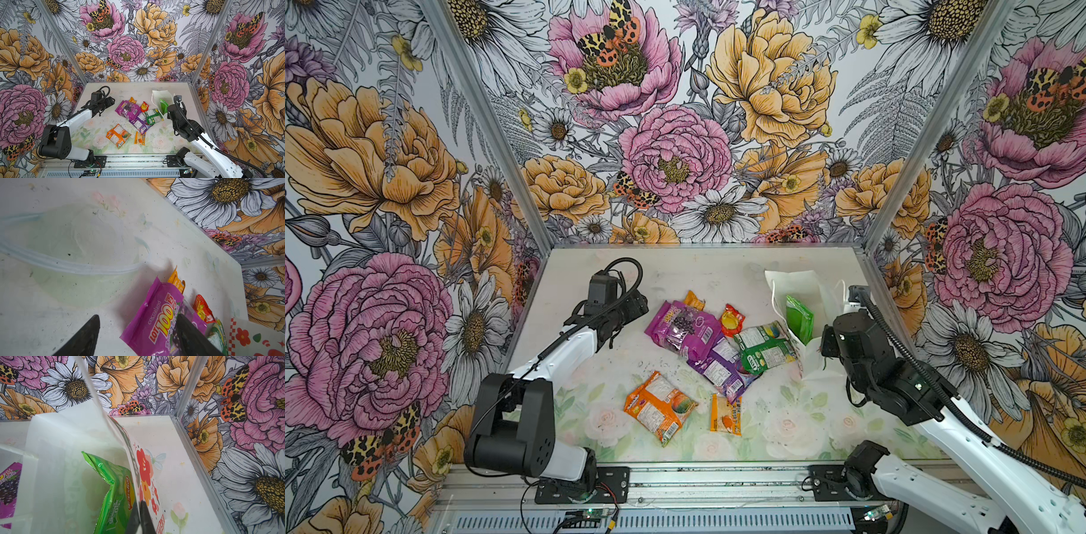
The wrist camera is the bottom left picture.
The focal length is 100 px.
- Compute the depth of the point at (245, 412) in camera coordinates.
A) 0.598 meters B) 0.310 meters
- B
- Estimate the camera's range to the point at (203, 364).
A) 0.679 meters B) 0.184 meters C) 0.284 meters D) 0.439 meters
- D
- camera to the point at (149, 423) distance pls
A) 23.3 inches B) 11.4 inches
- A
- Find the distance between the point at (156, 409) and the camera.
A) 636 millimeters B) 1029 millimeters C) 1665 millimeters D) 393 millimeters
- A
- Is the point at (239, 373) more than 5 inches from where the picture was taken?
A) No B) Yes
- B
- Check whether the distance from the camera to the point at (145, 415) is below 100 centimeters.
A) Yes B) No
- A
